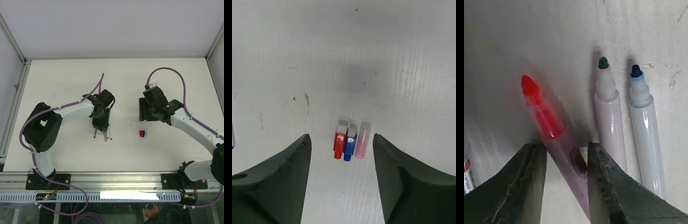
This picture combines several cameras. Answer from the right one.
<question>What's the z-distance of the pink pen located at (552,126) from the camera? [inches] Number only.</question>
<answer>5.4</answer>
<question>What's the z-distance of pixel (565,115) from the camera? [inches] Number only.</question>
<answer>5.6</answer>
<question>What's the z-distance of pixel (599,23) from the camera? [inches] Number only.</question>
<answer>4.7</answer>
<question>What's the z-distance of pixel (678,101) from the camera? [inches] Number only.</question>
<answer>5.7</answer>
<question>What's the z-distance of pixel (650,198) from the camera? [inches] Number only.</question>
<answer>3.5</answer>
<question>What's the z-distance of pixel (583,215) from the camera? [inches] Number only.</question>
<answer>7.3</answer>
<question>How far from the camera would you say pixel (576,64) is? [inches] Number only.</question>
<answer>5.0</answer>
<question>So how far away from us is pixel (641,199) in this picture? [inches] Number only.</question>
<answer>3.4</answer>
